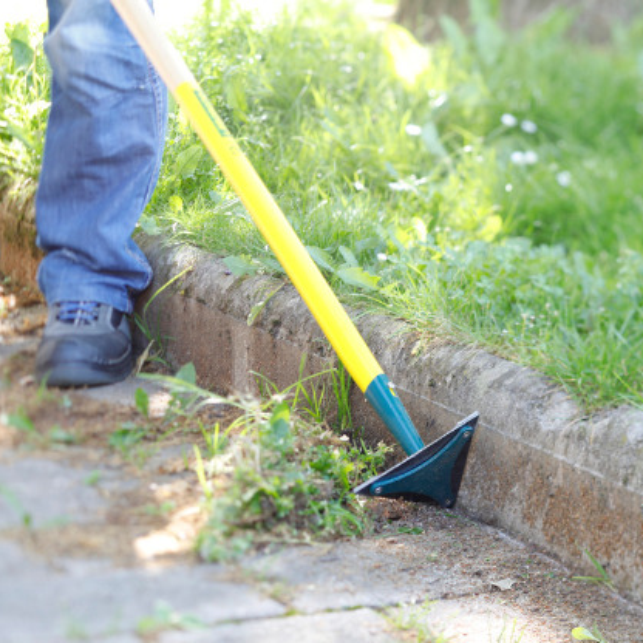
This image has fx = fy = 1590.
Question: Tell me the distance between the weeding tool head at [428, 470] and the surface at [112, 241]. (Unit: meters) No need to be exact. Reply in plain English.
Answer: It comes to 0.5m.

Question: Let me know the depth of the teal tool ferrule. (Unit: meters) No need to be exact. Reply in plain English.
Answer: Depth: 2.0m.

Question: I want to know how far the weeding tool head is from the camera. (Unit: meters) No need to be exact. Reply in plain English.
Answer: 1.9m.

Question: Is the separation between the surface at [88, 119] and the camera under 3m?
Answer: Yes

